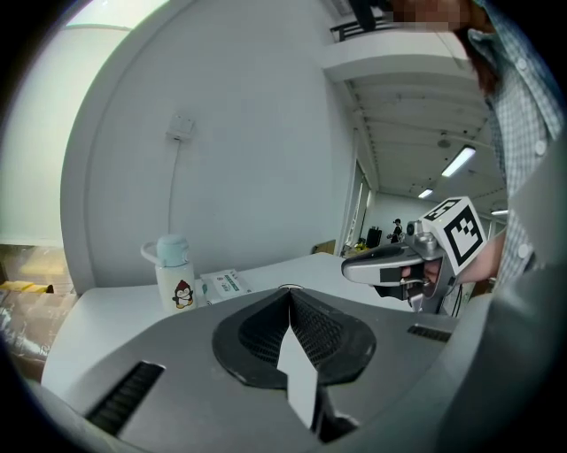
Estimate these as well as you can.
Looking at this photo, what's the depth of the surface at column 308, row 167 in inches?
36.2
Work out whether the surface at column 201, row 295 or the surface at column 290, row 282 is the more distant one.
surface at column 290, row 282
In terms of distance from the camera, by what margin does the surface at column 260, row 223 exceed the surface at column 383, row 253 in inches?
19.6
Do you think the surface at column 396, row 165 or the surface at column 381, row 183 is closer to the camera?
surface at column 396, row 165
Distance of the surface at column 290, row 282 relative to the surface at column 381, row 183 in inches?
185.0
The surface at column 383, row 253 from the surface at column 201, row 295, distance in inches?
17.4
Roughly how far is the surface at column 396, row 165 from the surface at column 260, row 223 in the actual scene in inches?
148.6
